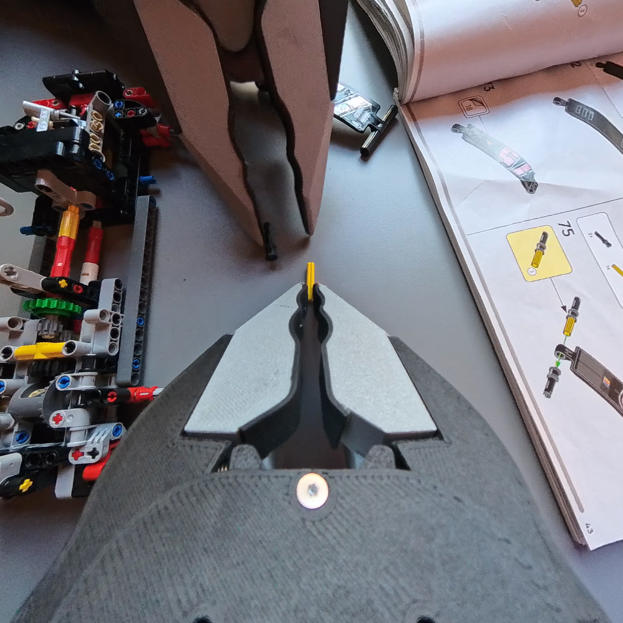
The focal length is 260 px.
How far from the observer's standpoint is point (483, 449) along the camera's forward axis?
0.061 m

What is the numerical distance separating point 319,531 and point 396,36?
0.810 ft

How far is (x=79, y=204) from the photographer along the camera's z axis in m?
0.150

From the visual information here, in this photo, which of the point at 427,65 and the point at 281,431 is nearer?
the point at 281,431

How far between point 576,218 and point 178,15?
0.708 feet

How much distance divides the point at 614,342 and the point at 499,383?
0.060 m

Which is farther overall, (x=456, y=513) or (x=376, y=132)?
(x=376, y=132)

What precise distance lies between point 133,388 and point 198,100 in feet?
0.447

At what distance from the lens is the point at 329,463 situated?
13.2cm

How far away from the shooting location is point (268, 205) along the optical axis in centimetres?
17.1

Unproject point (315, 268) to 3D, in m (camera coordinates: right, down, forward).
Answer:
(0.002, -0.026, 0.158)

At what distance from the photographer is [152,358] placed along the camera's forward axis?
0.496 ft

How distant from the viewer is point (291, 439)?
0.136 meters

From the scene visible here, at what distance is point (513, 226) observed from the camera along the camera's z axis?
0.151 m

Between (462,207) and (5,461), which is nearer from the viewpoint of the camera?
(5,461)

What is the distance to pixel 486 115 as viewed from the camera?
0.562 ft

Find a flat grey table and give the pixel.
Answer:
[388,236]

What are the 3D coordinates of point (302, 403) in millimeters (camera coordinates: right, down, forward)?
(-5, 49, 140)
